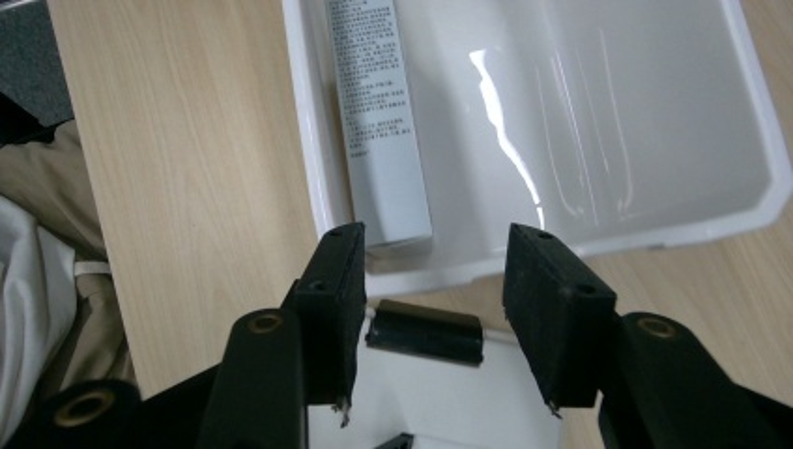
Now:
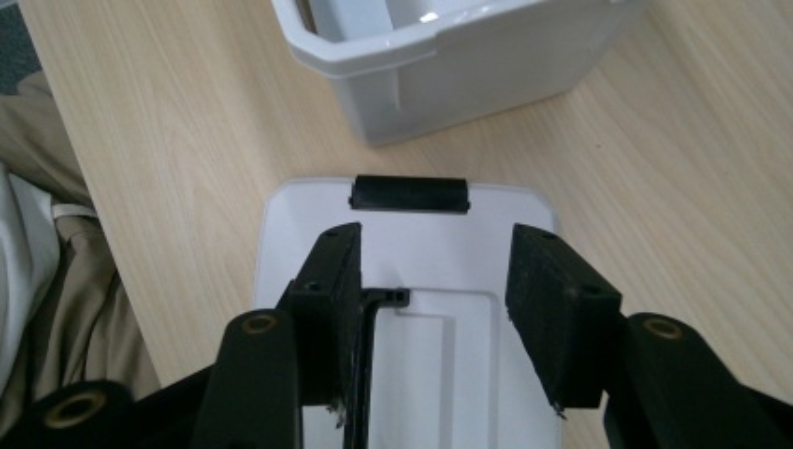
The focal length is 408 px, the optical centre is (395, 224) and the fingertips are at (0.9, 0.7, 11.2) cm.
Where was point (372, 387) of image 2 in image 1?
out of view
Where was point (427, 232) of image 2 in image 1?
[438, 380]
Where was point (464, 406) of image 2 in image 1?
out of view
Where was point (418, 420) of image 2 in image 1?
out of view
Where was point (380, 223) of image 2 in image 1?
[394, 364]
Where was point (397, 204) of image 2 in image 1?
[412, 348]
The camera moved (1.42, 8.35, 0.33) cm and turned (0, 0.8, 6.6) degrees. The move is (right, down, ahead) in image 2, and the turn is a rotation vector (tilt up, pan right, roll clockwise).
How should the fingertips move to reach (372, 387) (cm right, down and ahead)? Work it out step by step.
Same point in image 1: out of view, so can't triangulate
Depth ~ 22.4 cm
Right of the camera = (x - centre x) * depth / focal length = (372 - 395) * 22.4 / 408 = -1.3 cm
Down from the camera = (y - centre y) * depth / focal length = (387 - 224) * 22.4 / 408 = 8.9 cm
Offset = (right, down, depth) - fingertips = (-1.3, 8.9, 22.4) - (0.9, 0.7, 11.2) = (-2.2, 8.2, 11.2) cm
If I closed now, would that point be between the fingertips? no
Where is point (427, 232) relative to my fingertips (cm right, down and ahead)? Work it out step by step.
Same point in image 1: (438, 380)
Lens distortion: small
Without the rotation = (438, 380) rotated by (0, -0.8, -6.6) degrees = (450, 374)
Parallax in y = 374 - 232 = 142 px
Pixels from centre = 374 - 224 = 150 px
Depth = (focal length * move down - pixels from centre * move ahead) / parallax = (408 * 8.35 - 150 * 0.33) / 142 = (3406.8 - 49.5) / 142 = 3357.3 / 142 = 23.6 cm
Right of the camera = (x - centre x) * depth / focal length = (427 - 395) * 23.6 / 408 = 1.9 cm
Down from the camera = (y - centre y) * depth / focal length = (232 - 224) * 23.6 / 408 = 0.5 cm
Offset = (right, down, depth) - fingertips = (1.9, 0.5, 23.6) - (0.9, 0.7, 11.2) = (1.0, -0.2, 12.4) cm
If I closed now, would that point be between the fingertips? no
